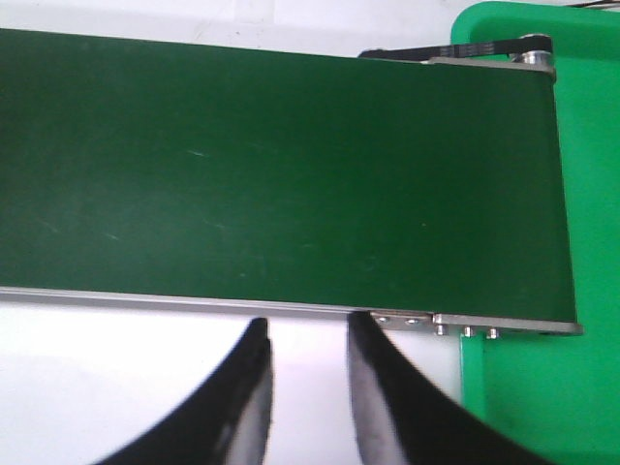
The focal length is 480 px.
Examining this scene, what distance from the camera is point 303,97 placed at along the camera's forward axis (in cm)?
27.8

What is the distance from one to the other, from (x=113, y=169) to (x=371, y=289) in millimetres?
152

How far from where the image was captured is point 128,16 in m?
0.365

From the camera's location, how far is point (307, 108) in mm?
276

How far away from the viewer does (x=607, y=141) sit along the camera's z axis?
361 millimetres

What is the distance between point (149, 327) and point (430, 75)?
235 millimetres

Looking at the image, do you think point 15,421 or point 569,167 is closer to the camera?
point 15,421

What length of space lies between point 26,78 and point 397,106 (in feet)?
0.692

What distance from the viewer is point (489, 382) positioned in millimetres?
303

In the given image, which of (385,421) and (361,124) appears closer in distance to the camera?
(385,421)

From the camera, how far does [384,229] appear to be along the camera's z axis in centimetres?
25.9

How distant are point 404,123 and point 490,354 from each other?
15.8 centimetres

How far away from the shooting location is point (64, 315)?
30.6cm

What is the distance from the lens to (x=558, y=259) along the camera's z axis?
26.1cm

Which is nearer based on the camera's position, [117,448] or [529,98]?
[117,448]

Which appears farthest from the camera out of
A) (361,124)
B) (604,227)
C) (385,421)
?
(604,227)

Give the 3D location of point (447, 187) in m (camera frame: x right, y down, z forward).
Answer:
(0.079, -0.019, 0.268)

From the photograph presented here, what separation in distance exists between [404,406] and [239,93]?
9.06 inches

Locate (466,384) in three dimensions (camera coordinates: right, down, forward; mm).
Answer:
(93, 94, 278)

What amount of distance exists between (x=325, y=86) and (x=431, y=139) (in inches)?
2.72

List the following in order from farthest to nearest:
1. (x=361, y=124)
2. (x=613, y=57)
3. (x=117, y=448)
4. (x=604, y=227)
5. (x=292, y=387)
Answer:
(x=613, y=57)
(x=604, y=227)
(x=292, y=387)
(x=361, y=124)
(x=117, y=448)

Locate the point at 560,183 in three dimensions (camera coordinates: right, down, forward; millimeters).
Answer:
(145, -22, 274)

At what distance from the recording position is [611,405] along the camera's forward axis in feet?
0.999
